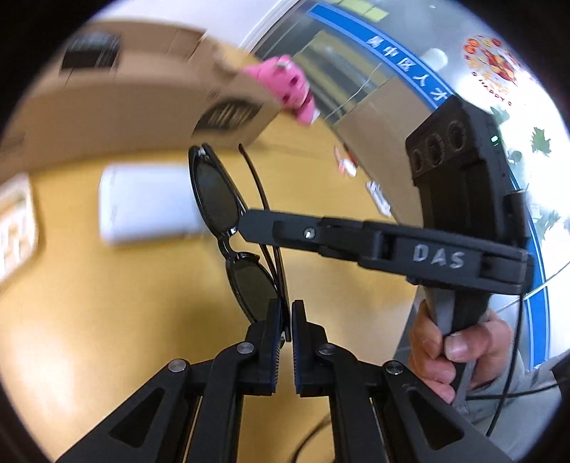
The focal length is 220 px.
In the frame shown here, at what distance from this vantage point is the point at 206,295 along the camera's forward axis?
178mm

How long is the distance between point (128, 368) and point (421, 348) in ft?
0.651

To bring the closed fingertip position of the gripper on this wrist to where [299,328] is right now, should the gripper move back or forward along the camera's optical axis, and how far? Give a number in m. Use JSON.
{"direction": "back", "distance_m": 0.033}

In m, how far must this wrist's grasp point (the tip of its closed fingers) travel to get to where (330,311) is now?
0.159

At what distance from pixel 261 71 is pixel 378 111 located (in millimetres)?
418

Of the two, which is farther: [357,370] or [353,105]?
[353,105]

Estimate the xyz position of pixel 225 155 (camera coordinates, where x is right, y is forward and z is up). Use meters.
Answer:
(-0.079, 0.260, 0.119)

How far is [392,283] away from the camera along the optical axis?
1.449ft

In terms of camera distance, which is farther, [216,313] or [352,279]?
[352,279]

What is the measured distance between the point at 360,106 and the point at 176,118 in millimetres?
711

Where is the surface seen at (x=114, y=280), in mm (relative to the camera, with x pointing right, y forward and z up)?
(-132, 129, -26)

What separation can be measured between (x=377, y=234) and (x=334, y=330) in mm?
206

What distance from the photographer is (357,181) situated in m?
0.576

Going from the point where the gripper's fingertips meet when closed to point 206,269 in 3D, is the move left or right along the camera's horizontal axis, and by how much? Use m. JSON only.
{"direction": "left", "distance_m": 0.072}

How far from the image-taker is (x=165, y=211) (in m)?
0.158

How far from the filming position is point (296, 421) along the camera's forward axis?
0.547ft

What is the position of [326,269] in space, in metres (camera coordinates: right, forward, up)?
(0.056, 0.304, -0.032)

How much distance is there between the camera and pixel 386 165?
64.3 cm

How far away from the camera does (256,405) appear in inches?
6.08

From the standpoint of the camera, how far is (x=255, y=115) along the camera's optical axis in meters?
0.217

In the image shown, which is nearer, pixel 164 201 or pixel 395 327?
pixel 164 201

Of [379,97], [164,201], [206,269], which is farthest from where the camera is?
[379,97]

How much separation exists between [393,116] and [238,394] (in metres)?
0.795

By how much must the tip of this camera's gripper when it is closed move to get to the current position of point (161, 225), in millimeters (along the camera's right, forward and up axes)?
(-97, 21, 51)

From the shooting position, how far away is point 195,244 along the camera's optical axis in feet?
0.630

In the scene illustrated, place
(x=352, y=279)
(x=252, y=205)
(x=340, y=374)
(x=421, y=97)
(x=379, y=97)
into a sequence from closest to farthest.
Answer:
(x=340, y=374) → (x=252, y=205) → (x=352, y=279) → (x=421, y=97) → (x=379, y=97)

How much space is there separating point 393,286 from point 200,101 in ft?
1.555
